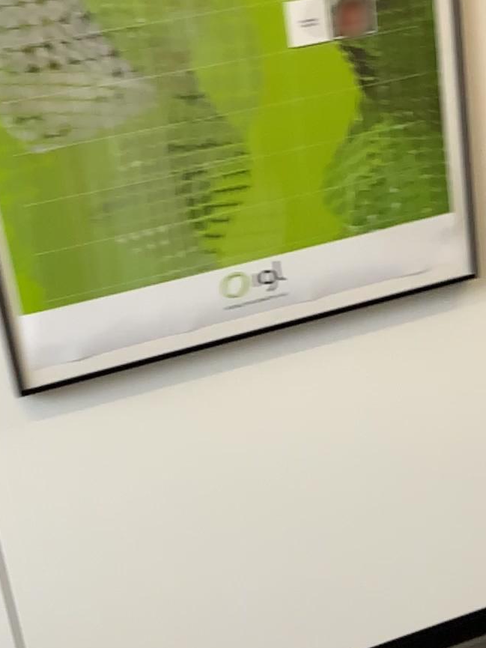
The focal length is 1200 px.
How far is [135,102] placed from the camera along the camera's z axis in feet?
6.64

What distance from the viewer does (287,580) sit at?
242 cm

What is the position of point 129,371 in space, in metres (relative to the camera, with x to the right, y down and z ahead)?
(-0.20, 0.09, 2.18)

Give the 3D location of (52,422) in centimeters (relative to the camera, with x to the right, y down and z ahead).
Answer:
(-34, 18, 215)

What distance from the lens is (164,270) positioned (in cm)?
212

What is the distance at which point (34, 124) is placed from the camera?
1.98 metres

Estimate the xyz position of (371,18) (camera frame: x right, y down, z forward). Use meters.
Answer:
(0.23, -0.54, 2.13)

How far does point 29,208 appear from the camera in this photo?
2013 mm

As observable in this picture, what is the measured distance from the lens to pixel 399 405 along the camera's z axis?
7.91 ft

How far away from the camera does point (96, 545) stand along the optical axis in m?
2.25

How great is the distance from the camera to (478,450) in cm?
251

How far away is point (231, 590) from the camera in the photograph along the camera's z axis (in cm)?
238
